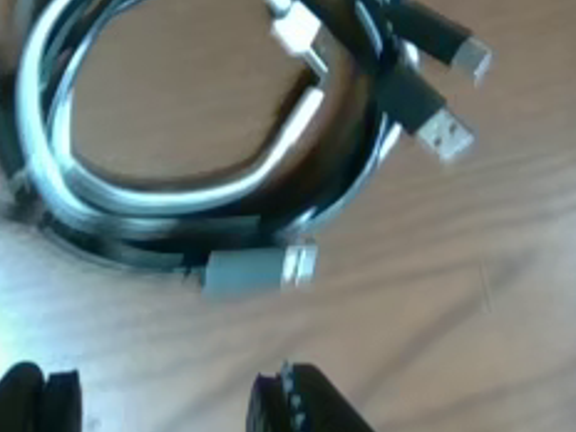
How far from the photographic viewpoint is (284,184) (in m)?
0.275

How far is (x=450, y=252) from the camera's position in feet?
1.083

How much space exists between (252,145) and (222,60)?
0.031m

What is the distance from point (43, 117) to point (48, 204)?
0.028 meters

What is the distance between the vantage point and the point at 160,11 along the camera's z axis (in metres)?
0.231

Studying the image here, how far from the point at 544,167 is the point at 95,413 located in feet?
0.660

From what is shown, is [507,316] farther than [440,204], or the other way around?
[507,316]

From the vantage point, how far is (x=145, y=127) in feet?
0.792

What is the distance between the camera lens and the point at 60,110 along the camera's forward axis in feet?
0.716

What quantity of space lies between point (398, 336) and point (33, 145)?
173 mm

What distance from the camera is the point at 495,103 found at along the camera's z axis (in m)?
0.317

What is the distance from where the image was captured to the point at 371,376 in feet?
1.078

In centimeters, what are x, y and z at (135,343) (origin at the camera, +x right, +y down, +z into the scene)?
(-5.1, 4.1, 26.5)

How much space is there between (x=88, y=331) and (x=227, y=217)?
0.188 ft

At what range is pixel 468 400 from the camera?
1.196ft

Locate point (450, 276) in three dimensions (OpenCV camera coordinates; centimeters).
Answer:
(6.2, 2.3, 33.4)

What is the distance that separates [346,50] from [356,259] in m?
0.079

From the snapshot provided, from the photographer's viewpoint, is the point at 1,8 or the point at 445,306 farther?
the point at 445,306

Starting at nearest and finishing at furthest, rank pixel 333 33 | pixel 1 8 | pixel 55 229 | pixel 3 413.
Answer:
pixel 3 413, pixel 1 8, pixel 55 229, pixel 333 33

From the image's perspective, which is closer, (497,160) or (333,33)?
(333,33)

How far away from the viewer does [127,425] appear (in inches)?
10.82

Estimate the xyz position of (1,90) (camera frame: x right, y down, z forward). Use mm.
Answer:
(-79, -34, 213)

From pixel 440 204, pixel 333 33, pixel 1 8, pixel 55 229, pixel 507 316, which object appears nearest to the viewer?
pixel 1 8
